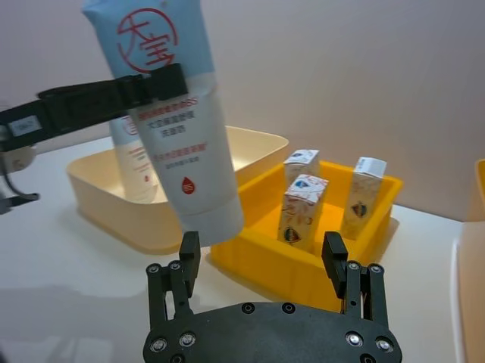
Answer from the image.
ok so the small white carton at x=369, y=169 and the tube at x=145, y=35, which one is further away from the camera in this shot
small white carton

Please tell me how long the small white carton at x=369, y=169 is. Report lengths in millimeters.
112

Can you measure the tube at x=145, y=35 to the small white carton at x=369, y=169, in millimeters?
299

